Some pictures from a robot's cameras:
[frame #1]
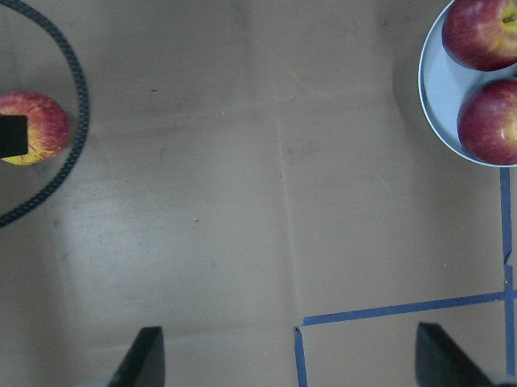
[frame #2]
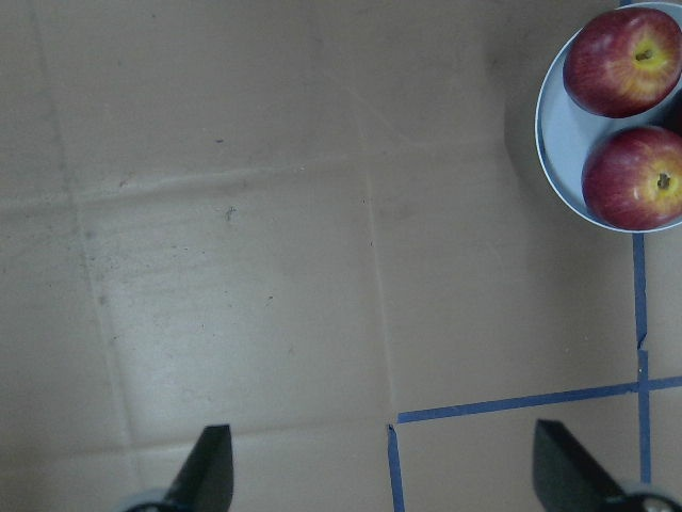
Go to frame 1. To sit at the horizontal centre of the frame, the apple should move right.
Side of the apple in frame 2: right.
